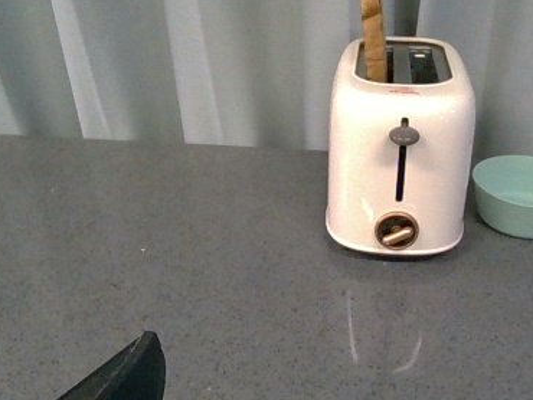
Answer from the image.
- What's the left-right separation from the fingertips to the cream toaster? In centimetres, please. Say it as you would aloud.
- Four centimetres to the right.
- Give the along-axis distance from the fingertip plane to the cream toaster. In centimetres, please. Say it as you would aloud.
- Thirty-six centimetres.
